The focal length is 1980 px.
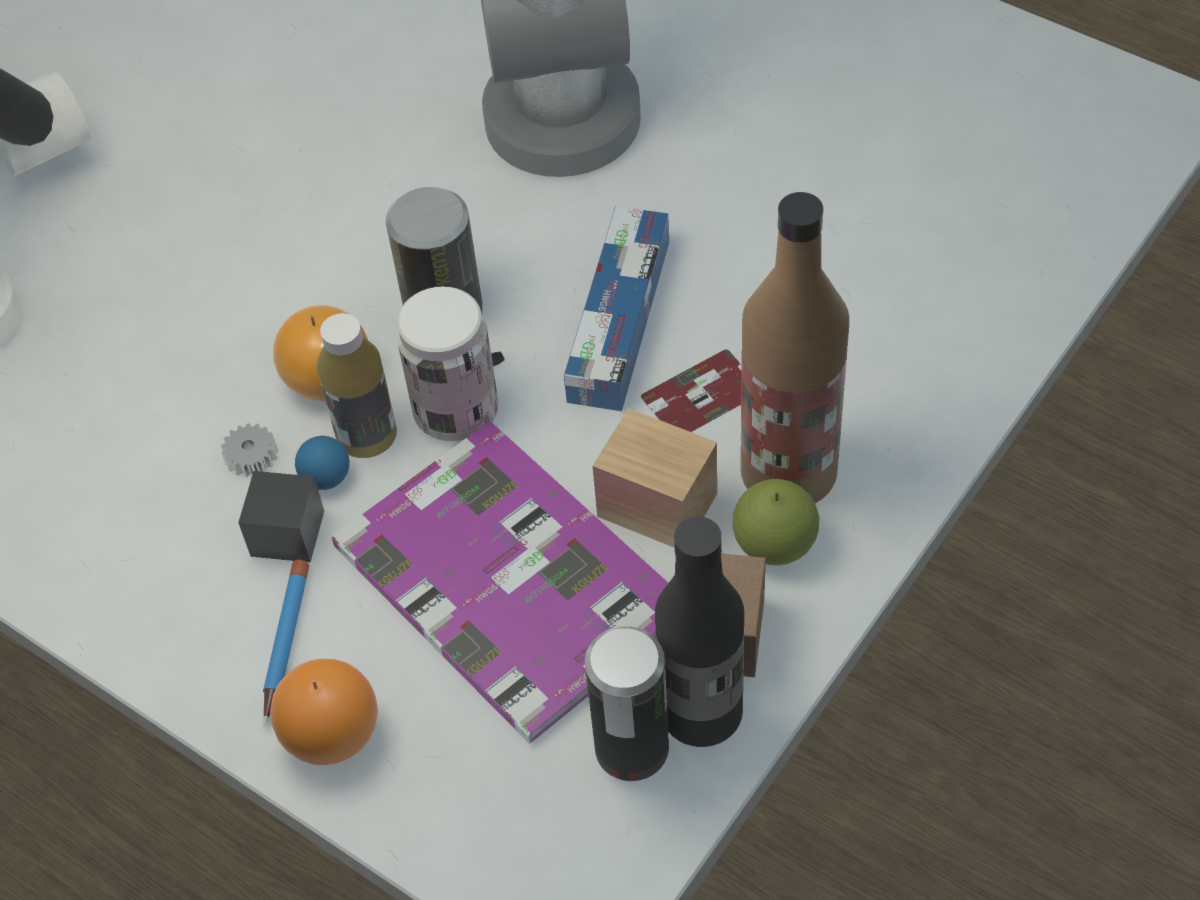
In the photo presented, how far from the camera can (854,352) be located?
5.309 ft

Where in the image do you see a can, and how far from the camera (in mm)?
(432, 243), 1550 mm

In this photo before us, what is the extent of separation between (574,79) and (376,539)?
449 mm

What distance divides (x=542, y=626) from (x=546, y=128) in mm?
493

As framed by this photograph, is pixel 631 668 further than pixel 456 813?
No

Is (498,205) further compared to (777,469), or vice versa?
(498,205)

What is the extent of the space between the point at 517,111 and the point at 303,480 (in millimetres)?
429

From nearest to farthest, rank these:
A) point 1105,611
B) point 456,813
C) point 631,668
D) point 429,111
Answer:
point 631,668 < point 456,813 < point 429,111 < point 1105,611

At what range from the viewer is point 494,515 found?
1.527 metres

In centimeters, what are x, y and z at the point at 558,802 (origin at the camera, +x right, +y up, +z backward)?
(-2.9, -24.9, -139.9)

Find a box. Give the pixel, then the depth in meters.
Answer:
[617, 309], 1.608 meters

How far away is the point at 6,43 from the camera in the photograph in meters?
1.887

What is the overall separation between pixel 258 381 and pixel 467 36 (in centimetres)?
43.2

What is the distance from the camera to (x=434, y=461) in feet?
5.116

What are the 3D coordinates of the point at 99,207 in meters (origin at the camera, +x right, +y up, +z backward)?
(-0.444, 0.215, -1.756)

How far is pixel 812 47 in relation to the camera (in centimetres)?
182.8

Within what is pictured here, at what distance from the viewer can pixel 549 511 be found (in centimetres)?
152.6

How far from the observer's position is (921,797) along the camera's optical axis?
2.356m

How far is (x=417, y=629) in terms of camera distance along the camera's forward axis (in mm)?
1484
